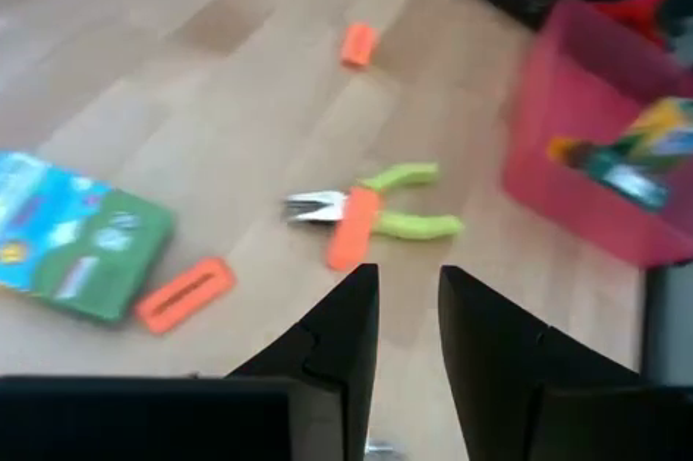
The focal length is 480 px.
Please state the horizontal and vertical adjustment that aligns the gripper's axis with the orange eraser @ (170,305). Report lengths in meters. left by 0.125 m / down by 0.099 m
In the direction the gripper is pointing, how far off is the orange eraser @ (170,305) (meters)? 0.148 m
